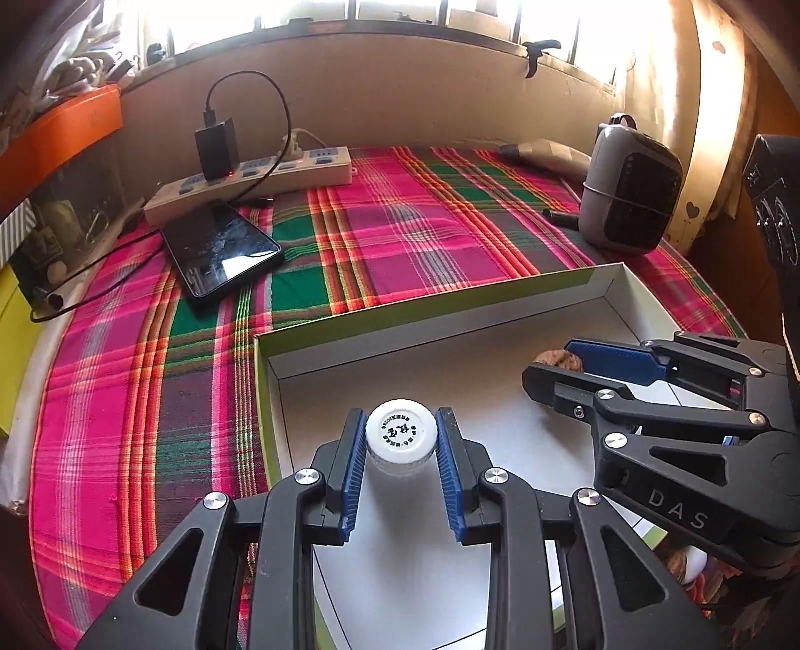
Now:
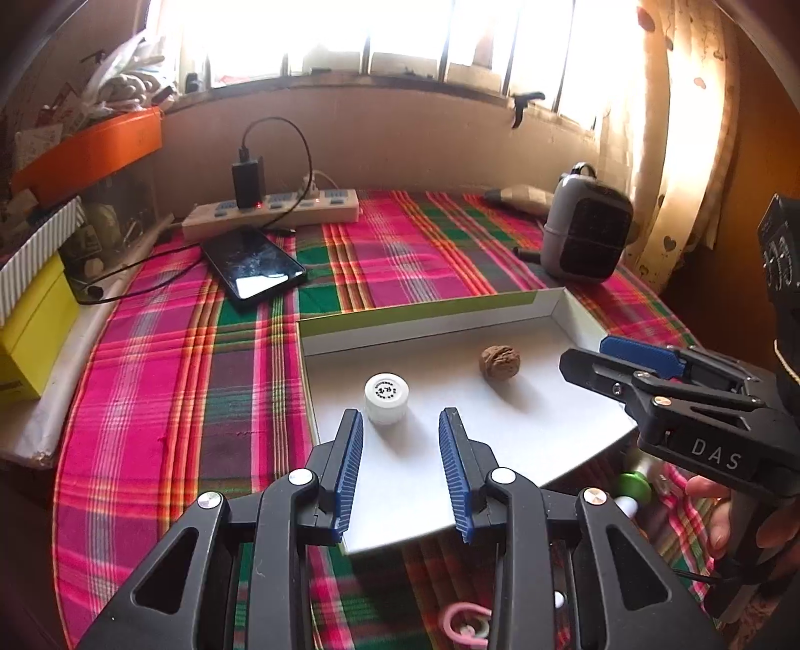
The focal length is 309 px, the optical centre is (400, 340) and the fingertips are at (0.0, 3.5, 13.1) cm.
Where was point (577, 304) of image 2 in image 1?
[639, 283]
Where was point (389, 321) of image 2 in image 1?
[396, 323]
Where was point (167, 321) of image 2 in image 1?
[117, 334]
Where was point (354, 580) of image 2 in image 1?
out of view
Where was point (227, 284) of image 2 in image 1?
[183, 278]
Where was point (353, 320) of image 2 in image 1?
[343, 325]
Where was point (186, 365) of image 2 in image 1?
[134, 396]
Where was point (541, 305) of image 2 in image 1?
[594, 285]
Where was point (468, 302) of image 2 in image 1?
[503, 289]
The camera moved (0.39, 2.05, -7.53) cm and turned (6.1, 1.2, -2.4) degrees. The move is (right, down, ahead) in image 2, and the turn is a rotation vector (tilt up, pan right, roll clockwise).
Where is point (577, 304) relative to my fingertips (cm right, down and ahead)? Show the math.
Match in image 1: (639, 283)
Lens distortion: too large to triangulate
Depth by eye ≈ 24.9 cm
Right of the camera ≈ 16.3 cm
Down from the camera ≈ -3.3 cm
From the fingertips = (right, down, depth) − fingertips = (16.3, -3.3, 24.9) − (0.0, 3.5, 13.1) = (16.3, -6.8, 11.8) cm
Between the fingers? no
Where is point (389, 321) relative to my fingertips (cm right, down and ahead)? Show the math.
Match in image 1: (396, 323)
Lens distortion: small
Corrected for the turn = (396, 323) rotated by (-6.1, -1.2, 2.4) degrees = (390, 356)
Disparity in y = 356 − 321 = 35 px
Pixels from centre = 356 − 340 = 16 px
Depth = (focal length × move down − pixels from centre × move ahead) ÷ disparity = (309 × 2.05 − 16 × (-7.53)) ÷ 35 = (633.45 − (-120.48)) ÷ 35 = 753.93 ÷ 35 = 21.5 cm
Right of the camera = (x − centre x) × depth ÷ focal length = (389 − 400) × 21.5 ÷ 309 = -0.8 cm
Down from the camera = (y − centre y) × depth ÷ focal length = (321 − 340) × 21.5 ÷ 309 = -1.3 cm
From the fingertips = (right, down, depth) − fingertips = (-0.8, -1.3, 21.5) − (0.0, 3.5, 13.1) = (-0.8, -4.8, 8.4) cm
Between the fingers? no
